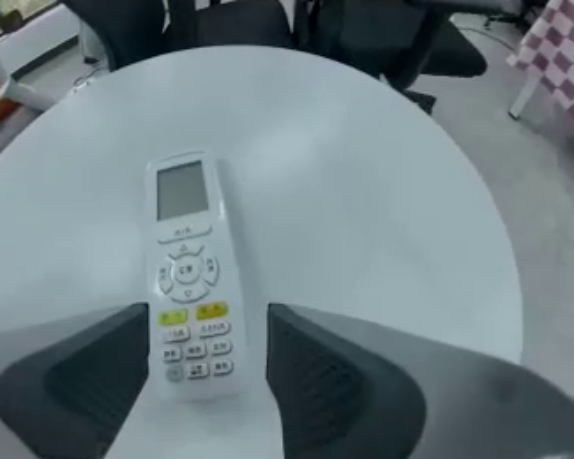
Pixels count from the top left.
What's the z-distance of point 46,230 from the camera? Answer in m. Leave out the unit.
0.162
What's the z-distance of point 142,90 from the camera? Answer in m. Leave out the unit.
0.227
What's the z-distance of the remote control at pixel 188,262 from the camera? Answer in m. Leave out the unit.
0.141
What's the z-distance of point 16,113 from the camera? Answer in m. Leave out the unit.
0.520
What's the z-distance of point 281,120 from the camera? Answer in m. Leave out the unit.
0.215
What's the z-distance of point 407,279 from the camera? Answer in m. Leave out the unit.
0.168
